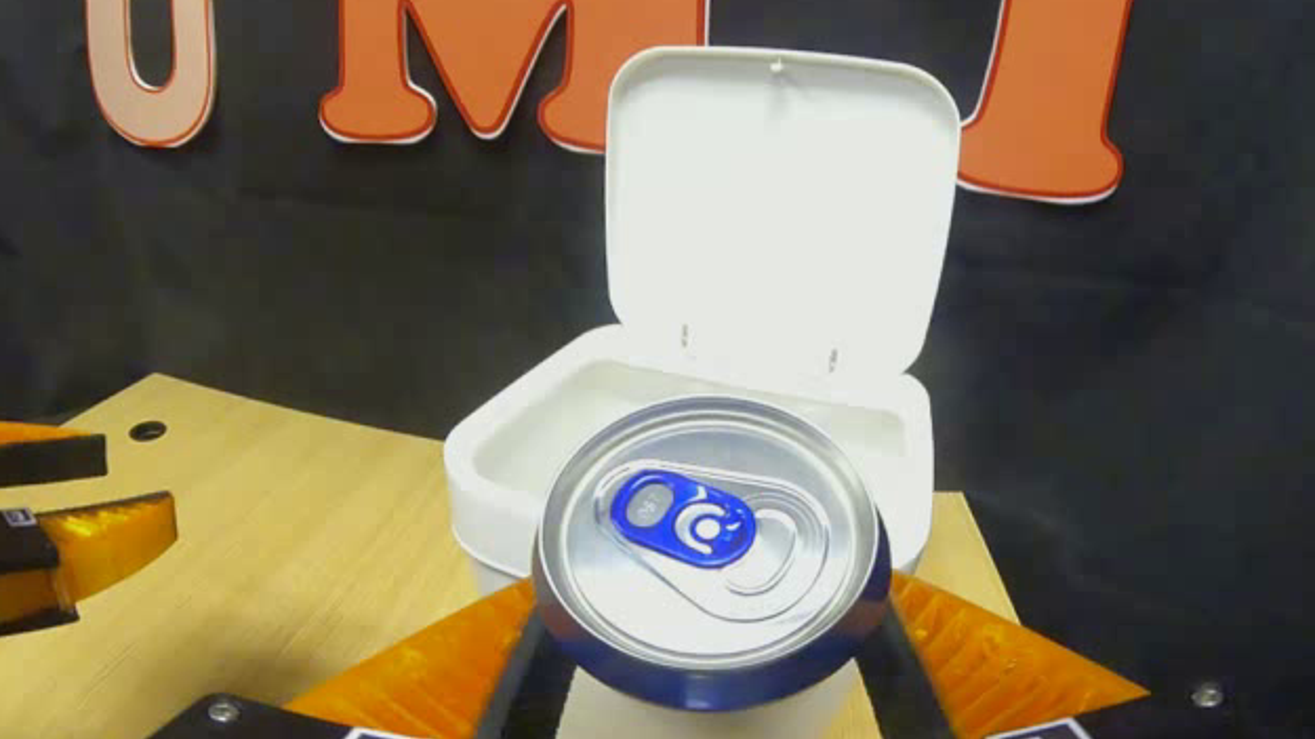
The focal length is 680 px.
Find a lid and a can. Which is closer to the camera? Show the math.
Lid: pixel (775, 148), depth ≈ 34.9 cm
Can: pixel (710, 531), depth ≈ 10.3 cm
Depths: 10.3 < 34.9
Closer: can
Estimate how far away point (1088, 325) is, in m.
0.54
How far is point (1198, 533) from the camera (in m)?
0.49
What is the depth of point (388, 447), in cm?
67.1
